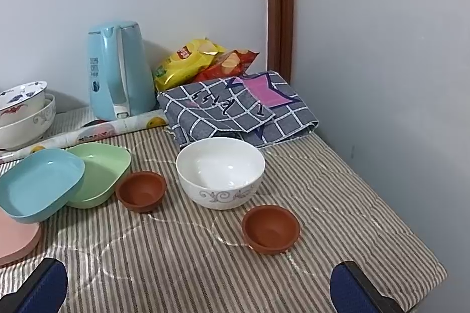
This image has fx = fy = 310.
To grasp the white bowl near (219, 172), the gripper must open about 118 mm.
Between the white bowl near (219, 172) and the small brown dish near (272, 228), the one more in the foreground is the small brown dish.
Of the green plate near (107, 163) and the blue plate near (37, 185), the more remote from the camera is the green plate.
